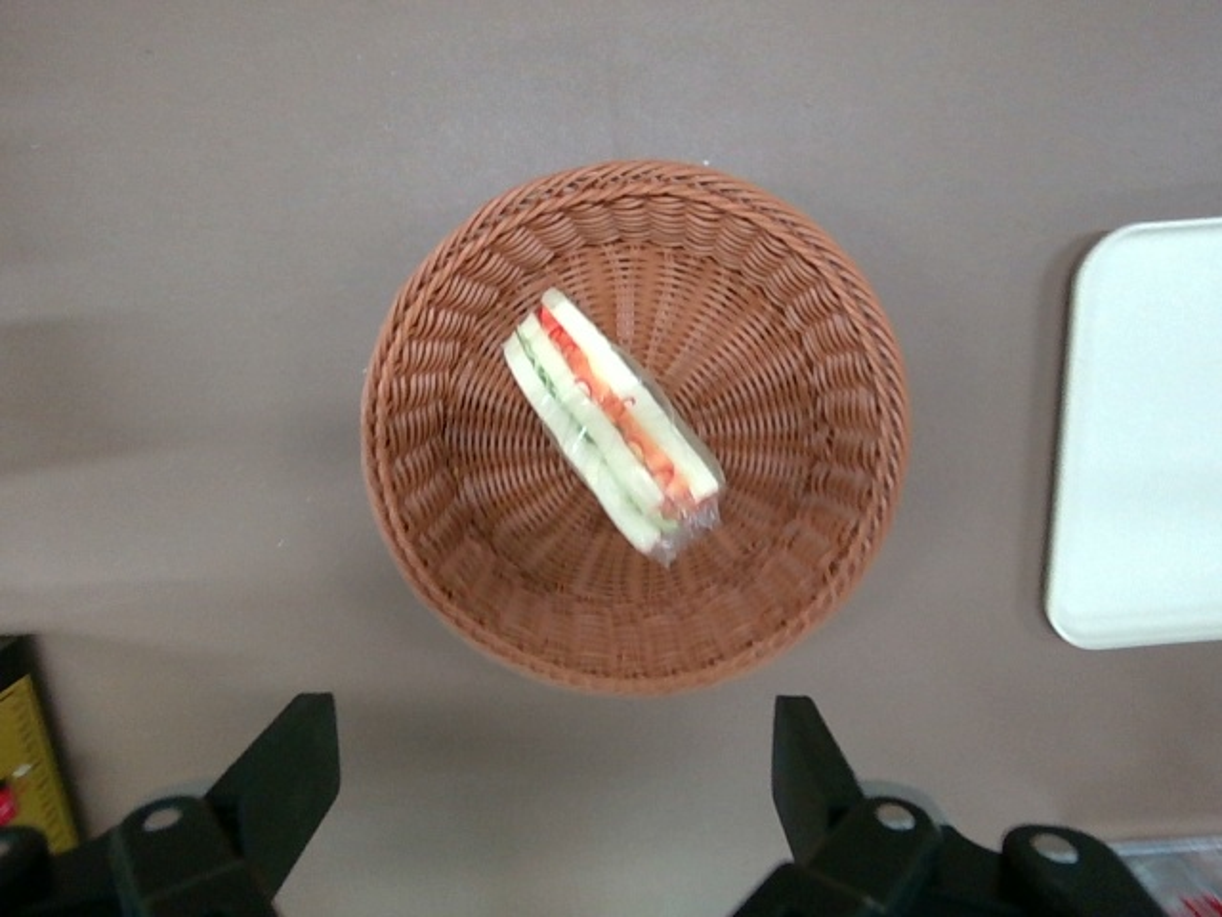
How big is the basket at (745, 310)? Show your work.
Physical span ≈ 28.7 cm
Edges: (363, 426), (905, 426)
Span in the image = 905 − 363 = 542 px
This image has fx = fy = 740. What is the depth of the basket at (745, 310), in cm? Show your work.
Depth = focal length × physical span / span in the image = 740 × 28.7 / 542 = 39.2 cm
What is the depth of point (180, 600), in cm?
47.3
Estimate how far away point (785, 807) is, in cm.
13.4
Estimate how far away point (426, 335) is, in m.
0.391
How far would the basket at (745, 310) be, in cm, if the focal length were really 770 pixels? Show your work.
Depth = focal length × physical span / span in the image = 770 × 28.7 / 542 = 40.8 cm
